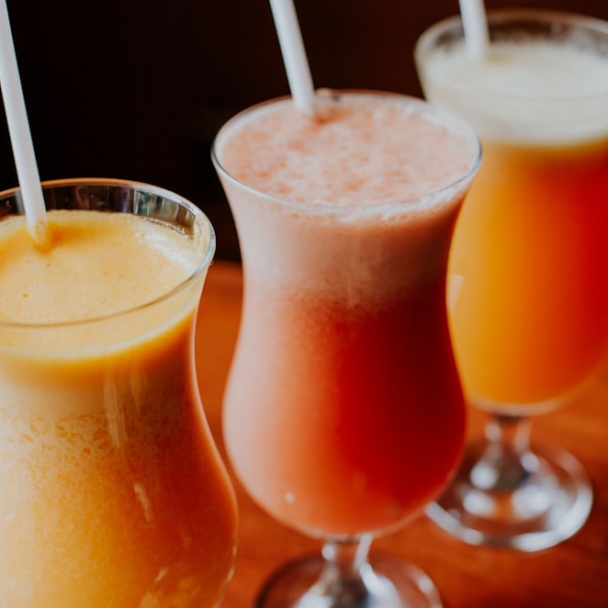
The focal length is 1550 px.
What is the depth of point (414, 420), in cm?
48.3
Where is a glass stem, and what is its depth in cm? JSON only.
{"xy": [505, 455], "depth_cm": 59.9}
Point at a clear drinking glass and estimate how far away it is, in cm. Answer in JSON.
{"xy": [533, 253], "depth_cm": 53.6}
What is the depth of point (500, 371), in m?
0.547
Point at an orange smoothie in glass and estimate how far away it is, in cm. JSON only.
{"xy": [343, 309], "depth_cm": 46.7}
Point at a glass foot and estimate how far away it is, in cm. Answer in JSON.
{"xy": [516, 501], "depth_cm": 58.5}
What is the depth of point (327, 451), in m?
0.479
